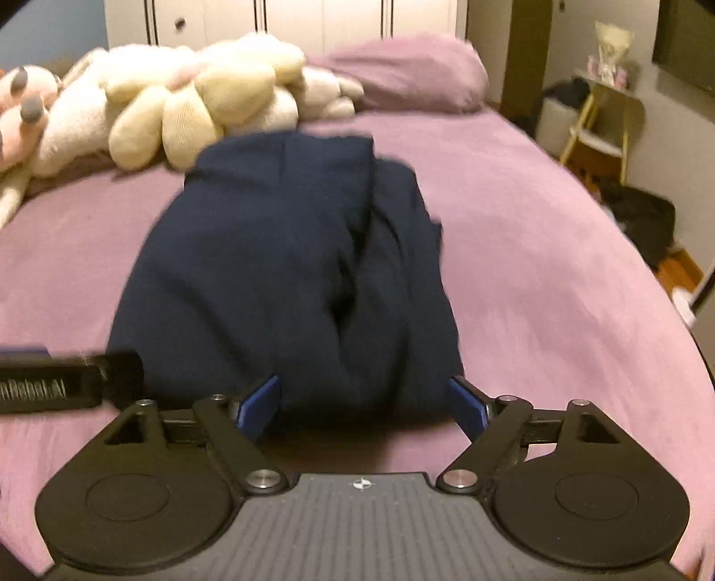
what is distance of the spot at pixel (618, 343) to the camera about 25.5 centimetres
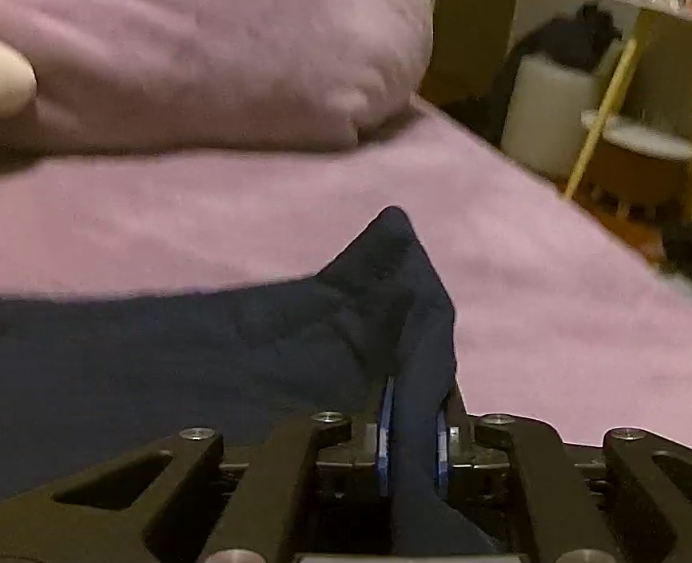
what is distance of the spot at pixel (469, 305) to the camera about 29.9 centimetres
